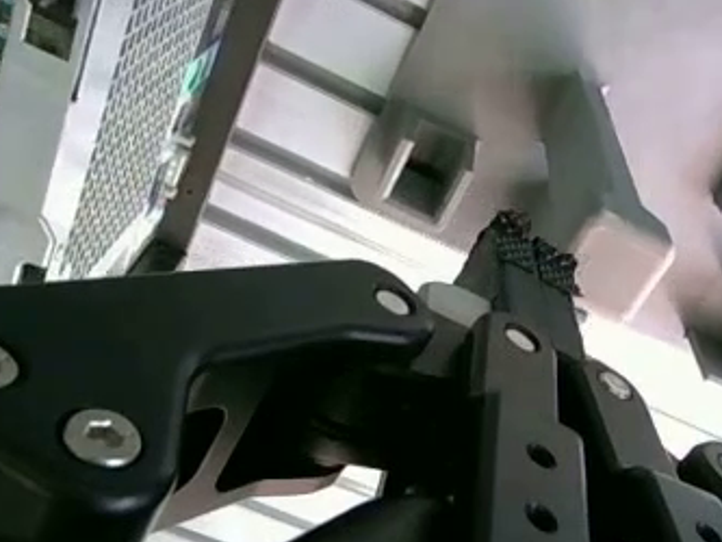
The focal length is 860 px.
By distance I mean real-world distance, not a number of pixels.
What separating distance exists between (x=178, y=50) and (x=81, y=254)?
7.3cm

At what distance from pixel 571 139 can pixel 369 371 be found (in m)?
0.224

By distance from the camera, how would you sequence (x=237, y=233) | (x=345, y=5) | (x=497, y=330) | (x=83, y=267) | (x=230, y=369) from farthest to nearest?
(x=237, y=233) → (x=345, y=5) → (x=83, y=267) → (x=497, y=330) → (x=230, y=369)

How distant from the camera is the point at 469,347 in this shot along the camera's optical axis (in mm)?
118

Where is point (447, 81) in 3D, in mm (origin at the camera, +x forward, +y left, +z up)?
(355, -36, 77)

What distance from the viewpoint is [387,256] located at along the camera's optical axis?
402 mm

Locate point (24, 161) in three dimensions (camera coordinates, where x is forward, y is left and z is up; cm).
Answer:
(20.9, 7.7, 2.5)

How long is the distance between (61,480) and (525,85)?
12.22 inches

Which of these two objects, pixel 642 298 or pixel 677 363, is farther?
pixel 677 363

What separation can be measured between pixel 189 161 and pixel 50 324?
289 mm

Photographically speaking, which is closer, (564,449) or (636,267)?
(564,449)

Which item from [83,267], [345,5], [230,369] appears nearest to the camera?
[230,369]

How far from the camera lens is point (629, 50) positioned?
0.339 metres

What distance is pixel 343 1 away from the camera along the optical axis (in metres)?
0.351

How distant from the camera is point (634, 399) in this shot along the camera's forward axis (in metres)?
0.120

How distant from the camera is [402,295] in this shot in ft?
0.384

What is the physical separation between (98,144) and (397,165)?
12.6 cm

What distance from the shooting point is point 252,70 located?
0.351m

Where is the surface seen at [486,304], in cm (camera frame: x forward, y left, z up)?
(13.8, -2.0, -0.5)

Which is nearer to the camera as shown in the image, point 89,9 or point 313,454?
point 313,454

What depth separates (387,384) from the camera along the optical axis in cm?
10.9

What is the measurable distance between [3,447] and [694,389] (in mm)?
398

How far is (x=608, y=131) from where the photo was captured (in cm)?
29.5
